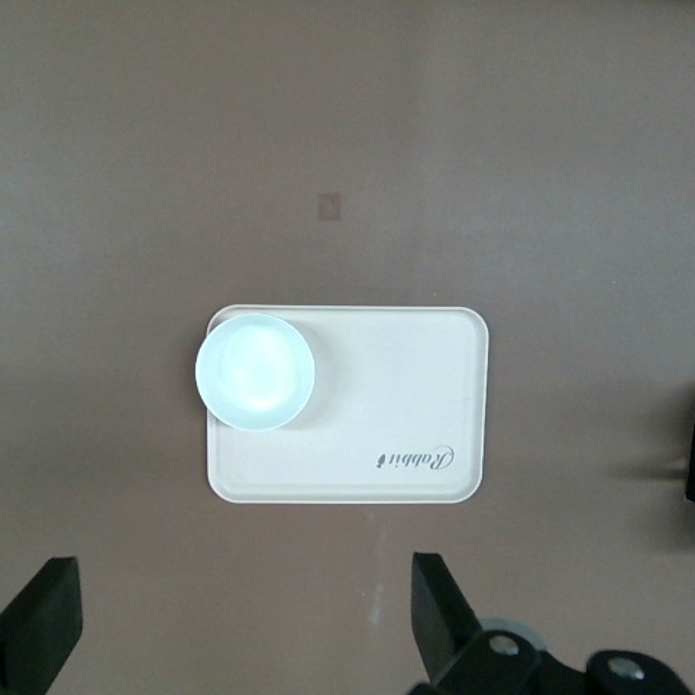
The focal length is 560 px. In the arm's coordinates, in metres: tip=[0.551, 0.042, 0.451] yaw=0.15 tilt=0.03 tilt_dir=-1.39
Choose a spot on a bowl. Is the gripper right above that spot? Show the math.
Bowl: at (255, 362)
Spot straight below the gripper: (274, 364)
Offset right in the picture ≈ -0.020 m
Offset up in the picture ≈ 0.002 m
Picture right, in the arm's axes = (cos(yaw), sin(yaw)) = (cos(0.15), sin(0.15)) = (0.989, 0.149)
Picture up, in the arm's axes = (-sin(yaw), cos(yaw)) = (-0.149, 0.989)
Move = offset right × picture right + offset up × picture up = -0.020 × (0.989, 0.149) + 0.002 × (-0.149, 0.989) = (-0.020, -0.001) m
New position = tip + move = (0.551, 0.042) + (-0.020, -0.001) = (0.531, 0.041) m
Length of the move = √((-0.020)² + (-0.001)²) = 0.02002 m
Lined up (within 0.02 m)? 0.02002 ≥ 0.02, so no
